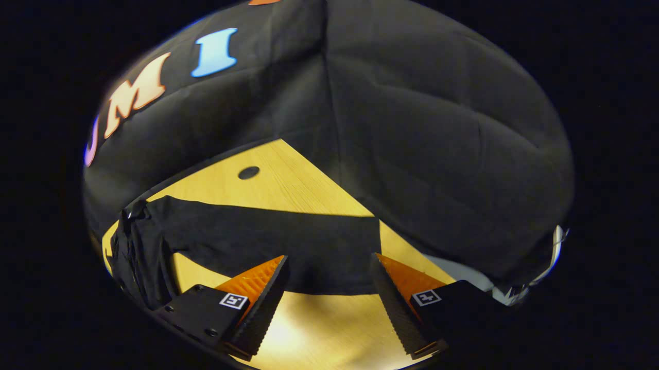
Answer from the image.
In this picture, how far from the camera is point <275, 255>? -> Roughly 19.7 cm.
Find the real distance, not the image one, between point <328, 147> and point <219, 156>. -> Roughly 56.3 cm.
quick q: point <304, 116> farther from cam than point <219, 156>? Return a boolean. -> True
Does point <204, 221> sit beyond the 11 cm mark from the camera? Return a boolean. -> True
Between point <328, 147> and point <348, 100>, which is further from where the shot was taken? -> Point <328, 147>.
